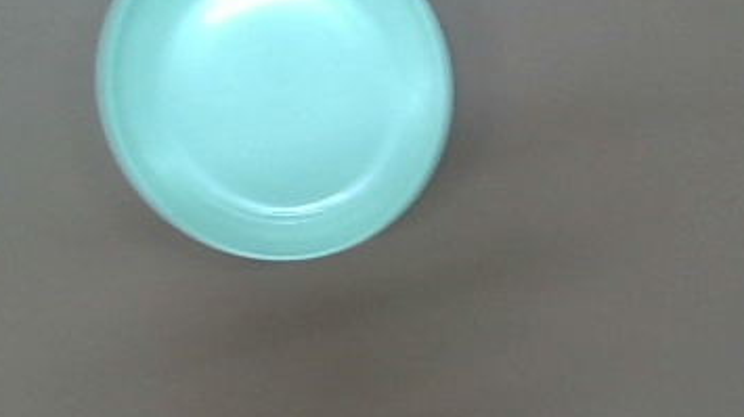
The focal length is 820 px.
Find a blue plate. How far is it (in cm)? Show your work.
Position in the image: (277, 76)
Endpoints: (99, 84), (451, 84)
Apparent span = 451 - 99 = 352 px
True span ≈ 19.9 cm
Distance = focal length × true span / apparent span = 820 × 19.9 / 352 = 46.4 cm
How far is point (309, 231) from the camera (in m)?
0.501
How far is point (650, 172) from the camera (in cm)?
52.4
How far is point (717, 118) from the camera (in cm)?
51.6
